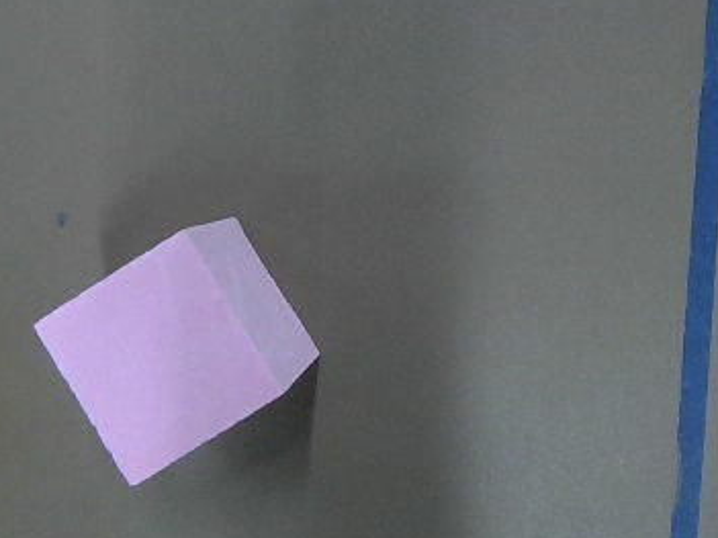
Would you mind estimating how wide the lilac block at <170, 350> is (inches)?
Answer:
3.1 inches or so.
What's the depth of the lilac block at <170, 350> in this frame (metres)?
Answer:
I'd say 0.308 metres.
